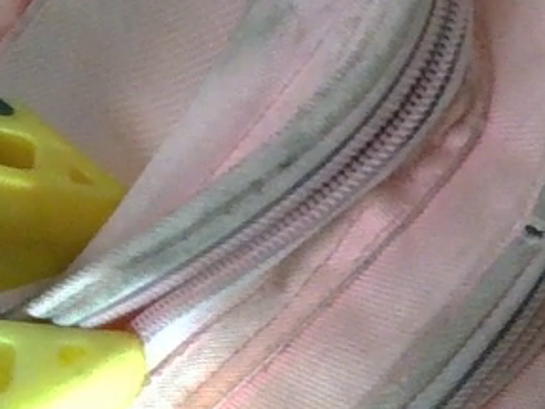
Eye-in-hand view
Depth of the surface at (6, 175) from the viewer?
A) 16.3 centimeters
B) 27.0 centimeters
A

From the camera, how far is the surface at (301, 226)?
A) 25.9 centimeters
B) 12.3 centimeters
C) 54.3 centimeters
B

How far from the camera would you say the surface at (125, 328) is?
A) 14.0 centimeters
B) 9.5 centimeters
A

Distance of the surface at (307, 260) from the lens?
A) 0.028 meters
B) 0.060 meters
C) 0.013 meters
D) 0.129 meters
D

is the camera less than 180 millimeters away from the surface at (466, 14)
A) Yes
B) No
A

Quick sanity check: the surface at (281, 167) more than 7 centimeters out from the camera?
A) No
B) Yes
B

